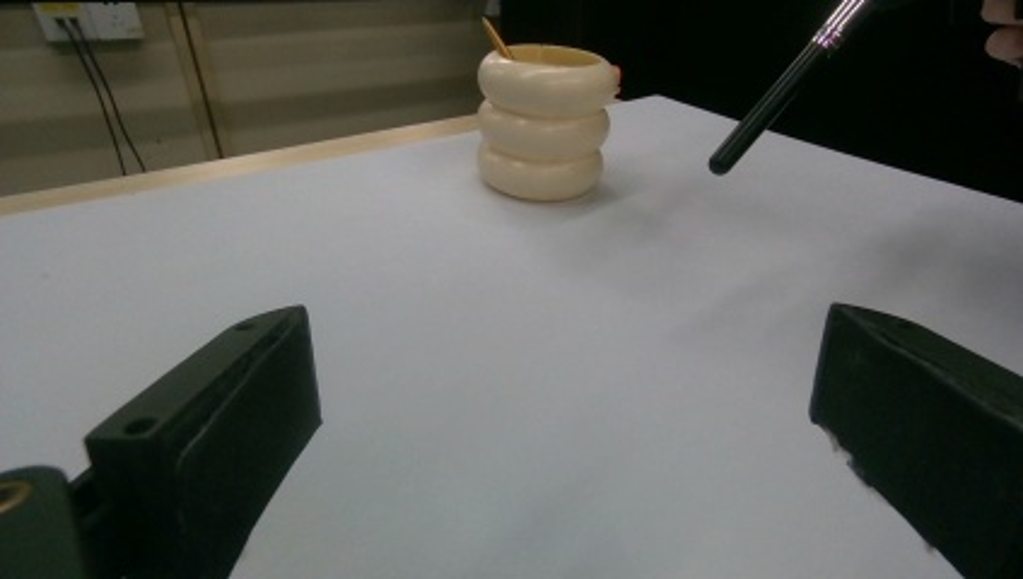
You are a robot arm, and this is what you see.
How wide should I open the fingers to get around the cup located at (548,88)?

~0.096 m.

